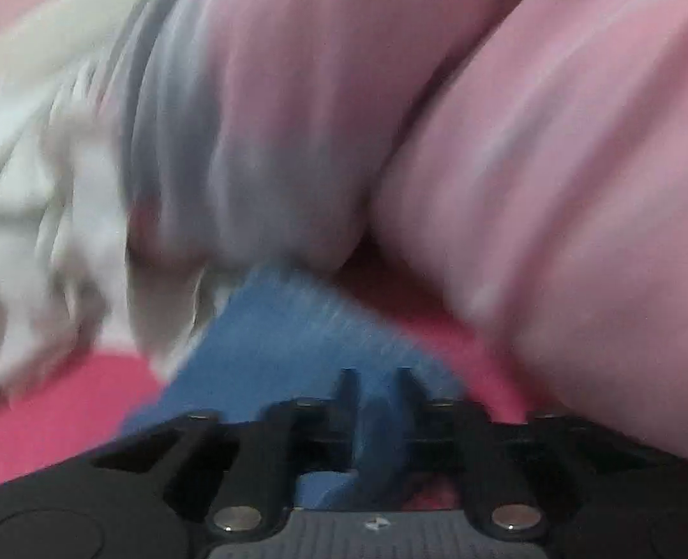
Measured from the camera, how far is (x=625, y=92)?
3.14 inches

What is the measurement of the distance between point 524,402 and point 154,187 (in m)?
0.207

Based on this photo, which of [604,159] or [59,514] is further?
[604,159]

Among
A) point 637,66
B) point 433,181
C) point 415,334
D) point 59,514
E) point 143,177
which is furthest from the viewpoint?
point 143,177

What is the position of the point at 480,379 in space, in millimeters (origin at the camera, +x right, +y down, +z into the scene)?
(49, 36, 165)

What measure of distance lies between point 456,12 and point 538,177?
0.170ft

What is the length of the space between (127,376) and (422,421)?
0.242 m

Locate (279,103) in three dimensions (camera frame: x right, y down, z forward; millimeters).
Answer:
(-24, -63, 162)

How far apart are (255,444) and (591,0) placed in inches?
4.68

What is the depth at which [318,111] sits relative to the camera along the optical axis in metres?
0.156

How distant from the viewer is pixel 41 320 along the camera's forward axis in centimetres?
29.5

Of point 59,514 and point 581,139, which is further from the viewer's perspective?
point 581,139

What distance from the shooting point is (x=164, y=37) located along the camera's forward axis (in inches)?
7.81

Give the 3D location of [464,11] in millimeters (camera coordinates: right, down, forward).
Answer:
(32, -74, 113)

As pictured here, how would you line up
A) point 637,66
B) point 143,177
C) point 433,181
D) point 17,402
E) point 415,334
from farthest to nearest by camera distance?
point 17,402 → point 143,177 → point 415,334 → point 433,181 → point 637,66

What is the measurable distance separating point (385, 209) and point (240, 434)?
118mm

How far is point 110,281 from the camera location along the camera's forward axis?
312mm

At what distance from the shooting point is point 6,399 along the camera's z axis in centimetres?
30.2

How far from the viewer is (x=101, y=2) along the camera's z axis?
0.919m

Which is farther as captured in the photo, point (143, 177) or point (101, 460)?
point (143, 177)

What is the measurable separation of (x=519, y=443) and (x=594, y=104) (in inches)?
2.82

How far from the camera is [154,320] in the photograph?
0.273m

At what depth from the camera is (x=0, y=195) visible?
29.8cm
